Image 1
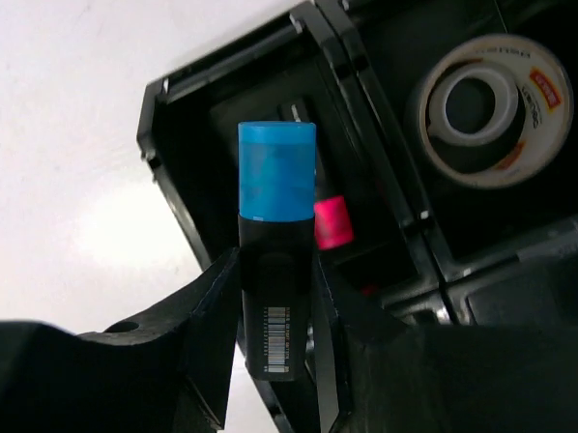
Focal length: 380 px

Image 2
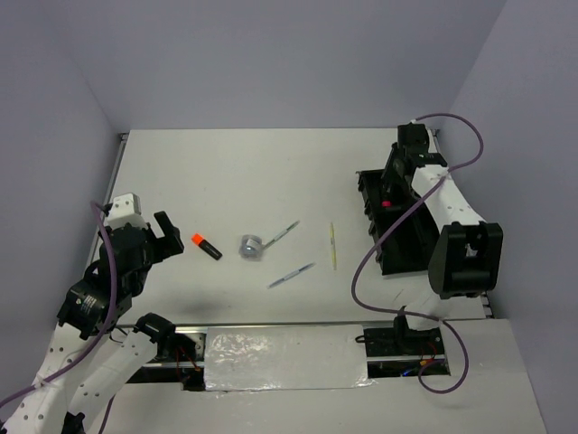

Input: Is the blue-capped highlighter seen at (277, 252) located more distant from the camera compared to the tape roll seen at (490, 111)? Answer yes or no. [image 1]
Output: no
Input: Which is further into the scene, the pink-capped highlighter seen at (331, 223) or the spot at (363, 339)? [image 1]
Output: The pink-capped highlighter seen at (331, 223) is more distant.
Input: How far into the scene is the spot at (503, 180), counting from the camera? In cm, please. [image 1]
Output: The depth is 22.0 centimeters.
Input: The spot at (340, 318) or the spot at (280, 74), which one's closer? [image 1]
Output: That's the spot at (340, 318).
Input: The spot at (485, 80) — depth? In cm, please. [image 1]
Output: 24.5 centimeters.
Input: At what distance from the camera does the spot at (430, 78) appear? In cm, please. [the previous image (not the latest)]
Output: Roughly 21.2 centimeters.
